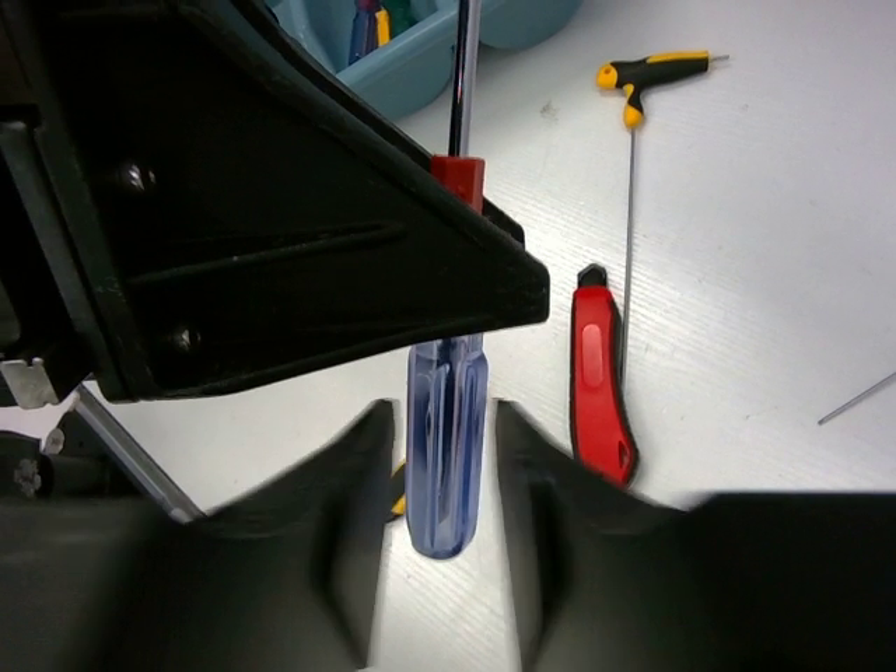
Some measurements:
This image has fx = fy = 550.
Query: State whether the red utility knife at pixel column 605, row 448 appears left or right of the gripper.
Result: Right.
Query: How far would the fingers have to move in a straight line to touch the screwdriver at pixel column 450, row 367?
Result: 0.019 m.
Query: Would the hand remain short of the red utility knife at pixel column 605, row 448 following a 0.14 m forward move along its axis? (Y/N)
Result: N.
